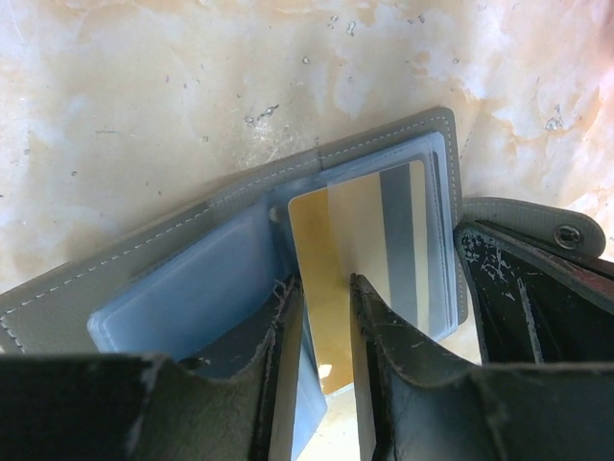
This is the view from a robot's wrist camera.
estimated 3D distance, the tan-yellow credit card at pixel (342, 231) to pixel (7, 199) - 9.7 cm
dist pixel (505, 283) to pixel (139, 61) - 14.2 cm
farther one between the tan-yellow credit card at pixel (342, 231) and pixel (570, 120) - pixel (570, 120)
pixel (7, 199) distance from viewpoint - 11.0 cm
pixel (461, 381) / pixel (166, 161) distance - 10.8 cm
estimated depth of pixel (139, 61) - 11.3 cm
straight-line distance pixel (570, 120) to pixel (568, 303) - 10.7 cm
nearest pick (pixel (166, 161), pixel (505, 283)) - pixel (166, 161)
